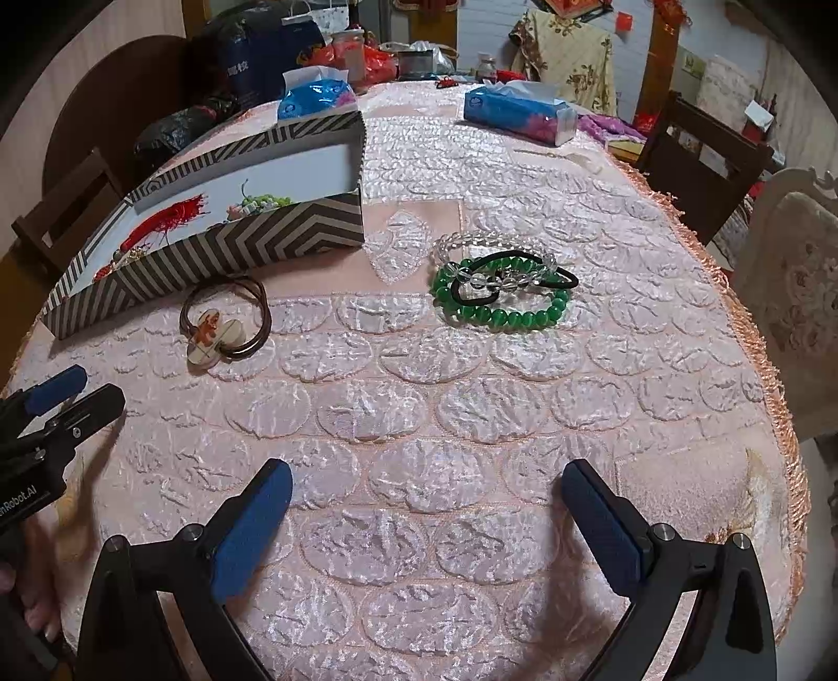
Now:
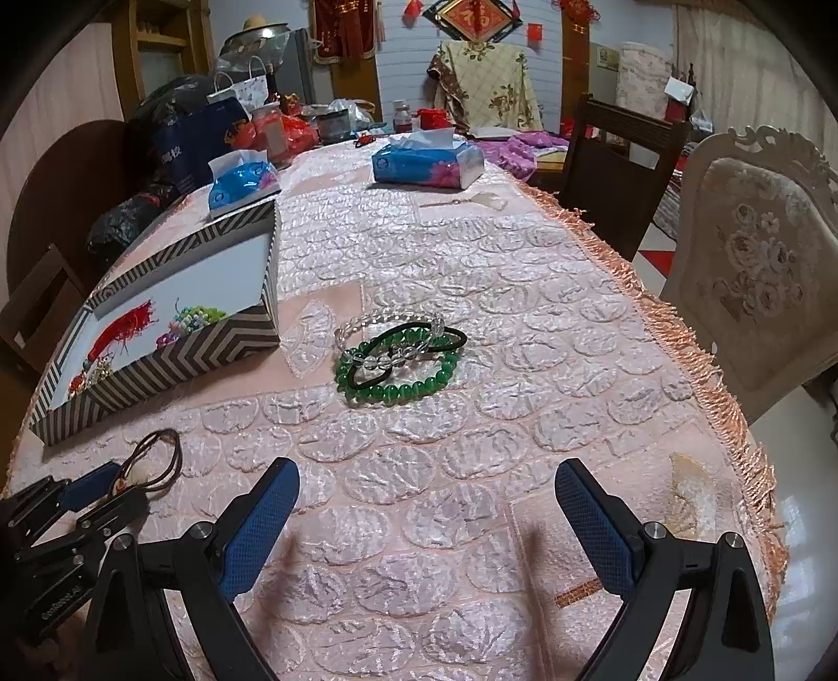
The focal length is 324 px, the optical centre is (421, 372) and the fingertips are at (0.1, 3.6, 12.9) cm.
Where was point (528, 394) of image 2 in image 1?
[635, 354]
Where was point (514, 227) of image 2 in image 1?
[612, 192]
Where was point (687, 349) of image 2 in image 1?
[760, 356]
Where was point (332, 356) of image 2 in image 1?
[427, 267]
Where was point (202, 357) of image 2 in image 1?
[267, 244]
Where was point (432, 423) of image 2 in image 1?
[542, 360]
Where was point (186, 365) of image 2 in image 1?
[244, 252]
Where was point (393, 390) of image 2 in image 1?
[502, 314]
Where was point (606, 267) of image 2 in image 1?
[696, 255]
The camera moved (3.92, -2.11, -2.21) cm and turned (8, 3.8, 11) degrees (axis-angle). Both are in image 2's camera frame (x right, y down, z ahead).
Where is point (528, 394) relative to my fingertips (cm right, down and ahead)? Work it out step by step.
Same point in image 1: (635, 354)
Lens distortion: too large to triangulate
Depth ≈ 16.7 cm
Right of the camera ≈ 5.7 cm
Down from the camera ≈ 1.2 cm
Offset = (right, down, depth) - fingertips = (5.7, 1.2, 16.7) - (0.1, 3.6, 12.9) = (5.6, -2.4, 3.8) cm
Would the fingertips close on that exact spot? no
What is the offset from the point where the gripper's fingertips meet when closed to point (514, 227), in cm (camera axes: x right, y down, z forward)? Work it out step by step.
Same point in image 1: (612, 192)
Lens distortion: too large to triangulate
Depth ≈ 28.1 cm
Right of the camera ≈ 8.9 cm
Down from the camera ≈ -13.9 cm
Offset = (right, down, depth) - fingertips = (8.9, -13.9, 28.1) - (0.1, 3.6, 12.9) = (8.8, -17.5, 15.2) cm
Would the fingertips close on that exact spot? no
